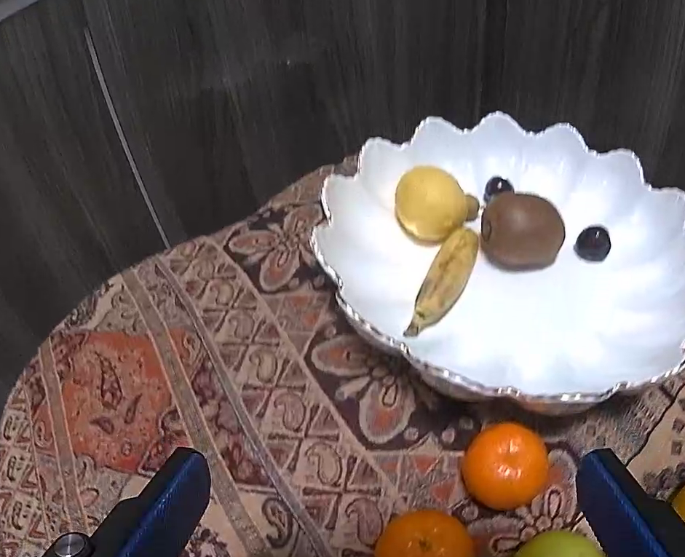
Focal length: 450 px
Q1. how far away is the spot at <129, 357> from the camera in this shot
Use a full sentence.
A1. Relative to the camera, the spot at <129, 357> sits at a depth of 316 mm.

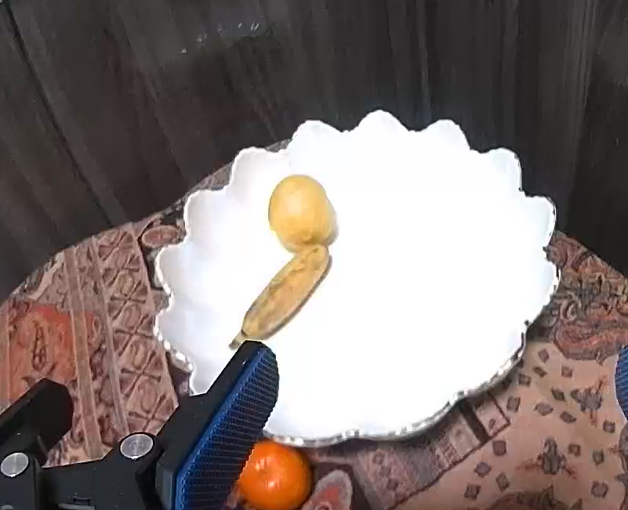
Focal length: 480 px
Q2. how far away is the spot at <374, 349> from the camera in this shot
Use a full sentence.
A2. Relative to the camera, the spot at <374, 349> sits at a depth of 336 mm.

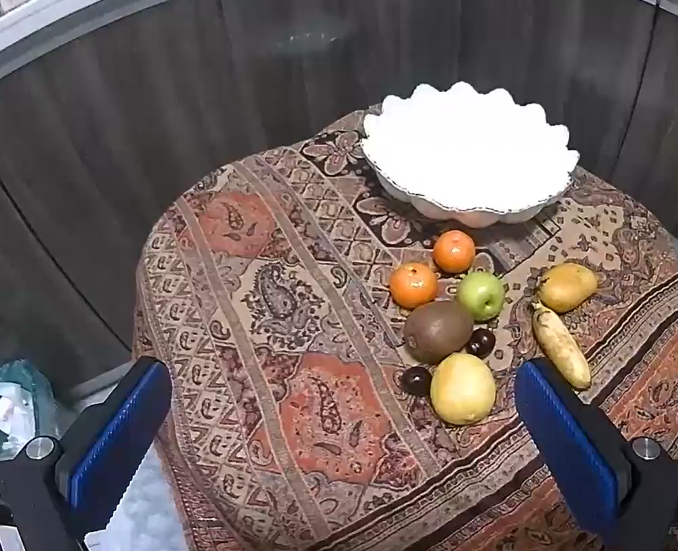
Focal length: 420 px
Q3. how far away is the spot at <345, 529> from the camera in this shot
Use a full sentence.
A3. Relative to the camera, the spot at <345, 529> sits at a depth of 289 mm.

